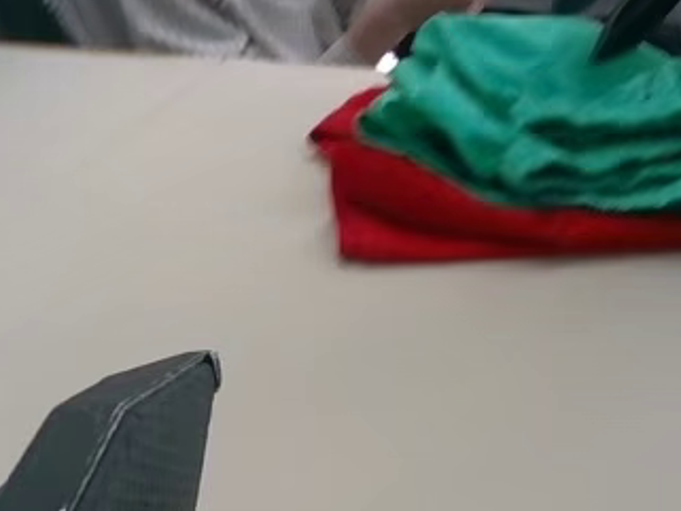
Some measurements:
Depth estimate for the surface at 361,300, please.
0.368 m
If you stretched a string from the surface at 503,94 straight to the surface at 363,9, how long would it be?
0.505 m
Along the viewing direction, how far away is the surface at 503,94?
0.442 m
